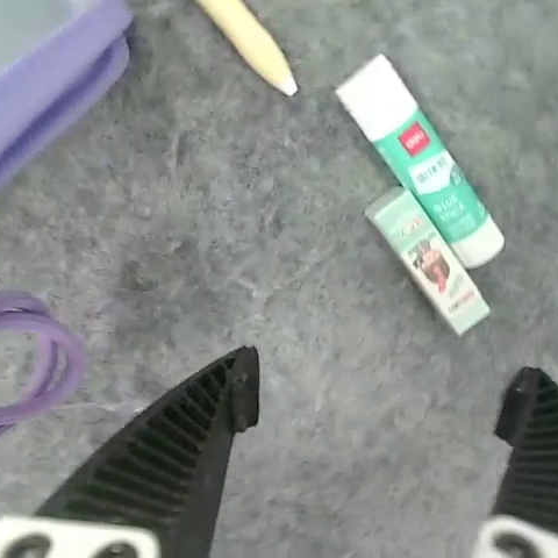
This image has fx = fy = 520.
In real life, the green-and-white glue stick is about 3.2 inches long.
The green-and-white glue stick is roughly 0.8 inches across.
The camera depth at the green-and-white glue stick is 7.0 inches.
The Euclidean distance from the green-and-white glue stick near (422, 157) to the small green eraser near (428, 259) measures 1.4 inches.
